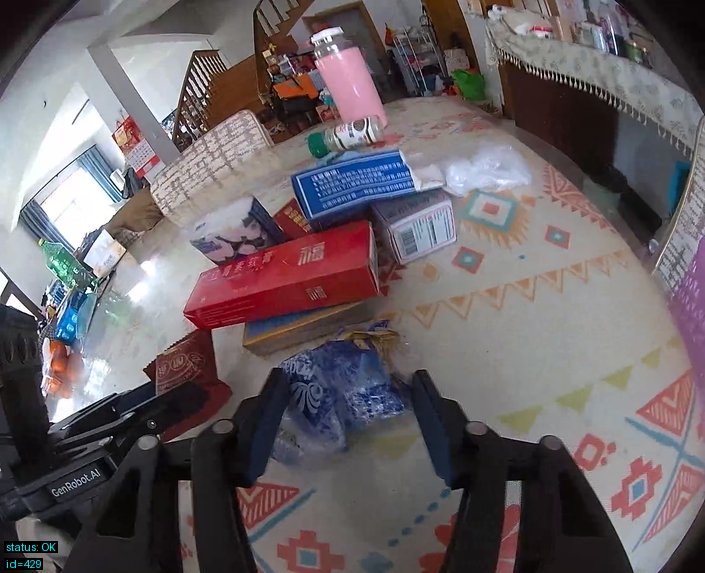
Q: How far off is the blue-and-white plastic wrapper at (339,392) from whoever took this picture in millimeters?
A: ~105 millimeters
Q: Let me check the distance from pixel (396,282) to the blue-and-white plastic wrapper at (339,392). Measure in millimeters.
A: ~90 millimeters
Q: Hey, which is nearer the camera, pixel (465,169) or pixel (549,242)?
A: pixel (549,242)
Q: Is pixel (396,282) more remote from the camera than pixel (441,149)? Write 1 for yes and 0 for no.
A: 0
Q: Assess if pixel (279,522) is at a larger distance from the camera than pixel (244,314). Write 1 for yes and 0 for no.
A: 0
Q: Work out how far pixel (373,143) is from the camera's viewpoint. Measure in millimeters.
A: ~319 millimeters
